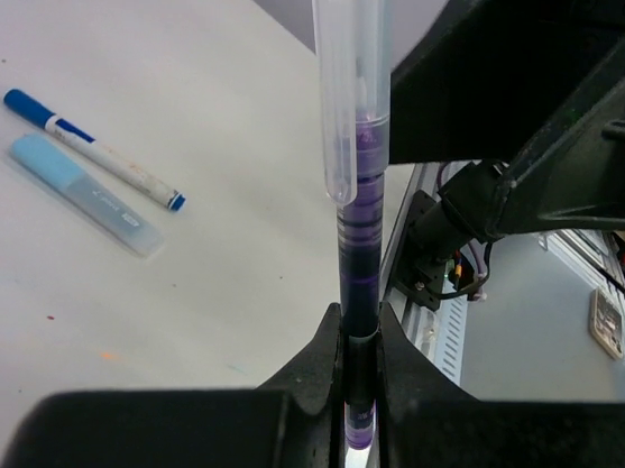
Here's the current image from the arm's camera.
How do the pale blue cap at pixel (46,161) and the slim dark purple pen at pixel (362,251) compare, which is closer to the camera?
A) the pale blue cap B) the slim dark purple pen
B
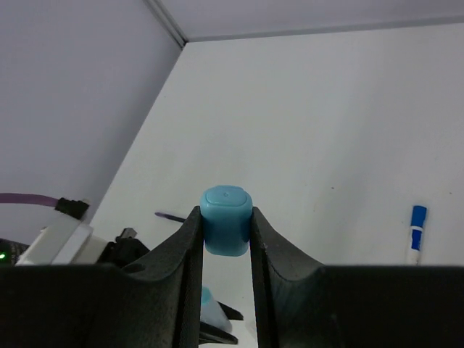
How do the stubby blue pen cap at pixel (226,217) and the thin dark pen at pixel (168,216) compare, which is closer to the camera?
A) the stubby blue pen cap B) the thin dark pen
A
